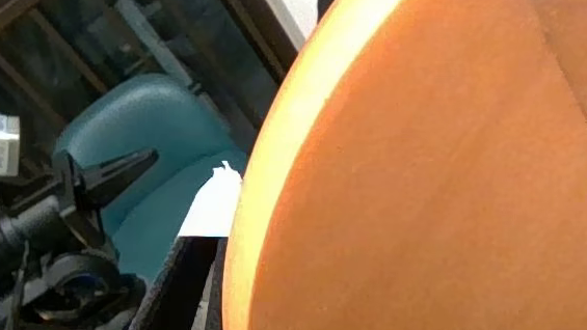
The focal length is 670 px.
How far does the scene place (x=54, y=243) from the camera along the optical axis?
611 mm

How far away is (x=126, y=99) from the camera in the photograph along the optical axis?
1586 millimetres

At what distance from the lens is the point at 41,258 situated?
0.62m

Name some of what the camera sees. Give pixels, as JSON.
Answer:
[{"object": "wooden hanger", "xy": [572, 105]}]

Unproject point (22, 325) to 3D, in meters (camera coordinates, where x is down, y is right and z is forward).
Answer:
(0.151, -0.256, 0.623)

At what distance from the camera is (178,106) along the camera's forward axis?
1602 millimetres

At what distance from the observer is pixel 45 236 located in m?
0.60

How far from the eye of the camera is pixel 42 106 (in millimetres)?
1632

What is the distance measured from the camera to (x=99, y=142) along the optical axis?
158.3 cm

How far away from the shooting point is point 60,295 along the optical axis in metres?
0.64

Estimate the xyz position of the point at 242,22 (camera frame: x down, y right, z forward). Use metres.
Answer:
(-0.368, -0.134, 1.781)
